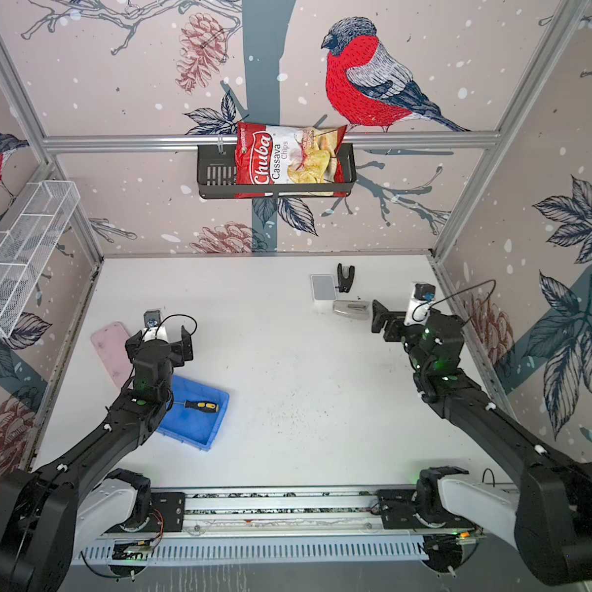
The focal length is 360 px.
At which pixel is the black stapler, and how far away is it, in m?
(344, 282), 1.131 m
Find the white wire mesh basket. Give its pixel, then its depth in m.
(17, 252), 0.809 m
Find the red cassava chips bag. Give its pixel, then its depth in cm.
(267, 154), 89.2 cm
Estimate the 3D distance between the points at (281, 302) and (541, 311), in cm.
63.6
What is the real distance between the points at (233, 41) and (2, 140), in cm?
57.5
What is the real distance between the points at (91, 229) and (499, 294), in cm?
124.2
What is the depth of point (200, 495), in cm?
77.8
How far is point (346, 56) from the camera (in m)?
0.828
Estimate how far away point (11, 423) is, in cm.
84.1
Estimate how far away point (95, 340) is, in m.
0.992
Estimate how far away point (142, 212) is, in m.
1.146
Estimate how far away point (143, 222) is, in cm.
117.0
